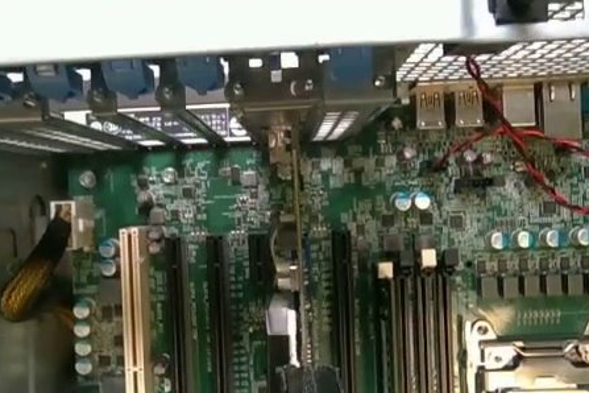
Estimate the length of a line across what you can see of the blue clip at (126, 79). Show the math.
Physical span ≈ 1.3 cm
Opposite edges: (104, 79), (153, 79)
Apparent span = 153 - 104 = 49 px
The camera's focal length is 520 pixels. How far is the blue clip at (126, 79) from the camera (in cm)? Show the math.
Depth = focal length × physical span / apparent span = 520 × 1.3 / 49 = 13.8 cm
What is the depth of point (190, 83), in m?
0.141
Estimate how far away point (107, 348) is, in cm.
26.0
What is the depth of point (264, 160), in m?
0.260
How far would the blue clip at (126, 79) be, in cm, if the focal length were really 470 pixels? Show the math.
Depth = focal length × physical span / apparent span = 470 × 1.3 / 49 = 12.5 cm
